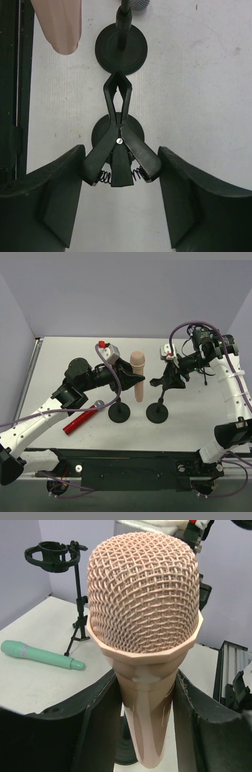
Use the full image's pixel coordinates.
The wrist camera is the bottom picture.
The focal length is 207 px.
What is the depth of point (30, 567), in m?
0.718
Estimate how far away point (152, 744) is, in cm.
15.2
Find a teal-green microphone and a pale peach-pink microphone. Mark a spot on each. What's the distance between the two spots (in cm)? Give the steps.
Teal-green microphone: pixel (42, 656), depth: about 57.9 cm
Pale peach-pink microphone: pixel (144, 598), depth: about 6.8 cm
Difference across the image: about 31.5 cm
Depth difference = 57.9 - 6.8 = 51.1 cm
Total distance = sqrt(difference across the image^2 + depth difference^2) = sqrt(31.5^2 + 51.1^2) = 60.0 cm
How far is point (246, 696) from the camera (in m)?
0.466
